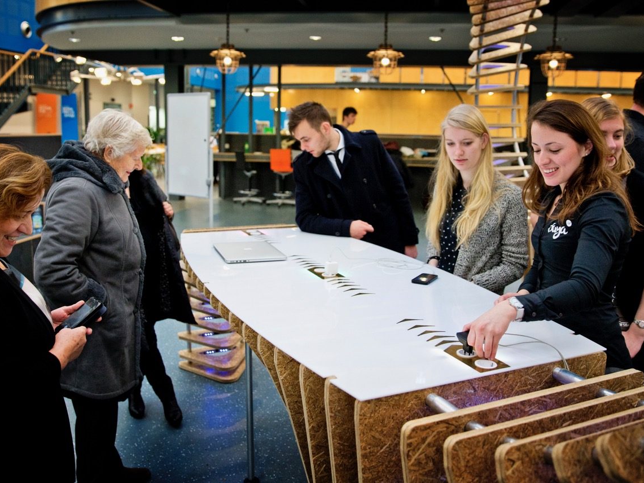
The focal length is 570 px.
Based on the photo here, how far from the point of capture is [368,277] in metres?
2.47

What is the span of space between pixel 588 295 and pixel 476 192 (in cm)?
104

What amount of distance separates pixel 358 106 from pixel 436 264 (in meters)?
14.1

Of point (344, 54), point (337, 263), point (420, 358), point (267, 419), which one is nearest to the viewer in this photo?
point (420, 358)

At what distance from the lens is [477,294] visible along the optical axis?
2175 mm

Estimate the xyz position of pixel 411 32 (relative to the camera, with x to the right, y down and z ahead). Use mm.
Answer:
(1506, -3526, 9601)

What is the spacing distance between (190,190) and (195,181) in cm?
22

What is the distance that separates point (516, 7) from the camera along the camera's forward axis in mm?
5417

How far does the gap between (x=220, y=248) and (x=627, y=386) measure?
6.78ft

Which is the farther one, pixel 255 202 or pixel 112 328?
pixel 255 202

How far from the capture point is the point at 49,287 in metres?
2.00

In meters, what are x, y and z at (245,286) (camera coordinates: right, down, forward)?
(-0.31, 0.18, 2.31)

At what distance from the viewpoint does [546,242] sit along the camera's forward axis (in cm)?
175

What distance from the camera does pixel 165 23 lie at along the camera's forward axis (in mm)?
9522

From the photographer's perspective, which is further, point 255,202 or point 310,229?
point 255,202

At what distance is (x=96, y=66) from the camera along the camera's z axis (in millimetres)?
15894

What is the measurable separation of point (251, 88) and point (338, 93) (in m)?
4.45

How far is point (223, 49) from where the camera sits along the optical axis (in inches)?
336

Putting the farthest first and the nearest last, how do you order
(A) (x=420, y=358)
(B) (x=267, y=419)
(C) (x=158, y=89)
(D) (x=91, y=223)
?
(C) (x=158, y=89), (B) (x=267, y=419), (D) (x=91, y=223), (A) (x=420, y=358)

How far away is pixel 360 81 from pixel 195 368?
12.9 metres

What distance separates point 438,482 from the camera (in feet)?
3.88

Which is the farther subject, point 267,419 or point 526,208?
point 267,419

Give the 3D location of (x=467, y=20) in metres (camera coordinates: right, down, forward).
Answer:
(2.18, -3.32, 8.51)
